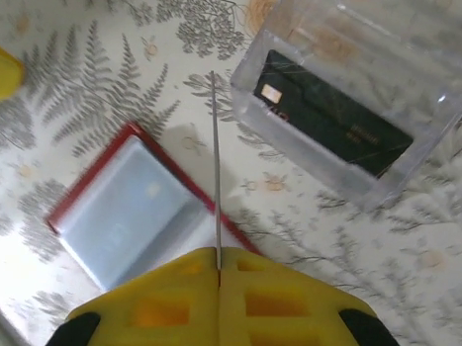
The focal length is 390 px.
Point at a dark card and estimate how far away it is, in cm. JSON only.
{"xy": [306, 101], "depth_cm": 20.9}
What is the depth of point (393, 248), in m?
0.223
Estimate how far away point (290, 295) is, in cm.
7.0
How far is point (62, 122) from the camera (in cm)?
30.1
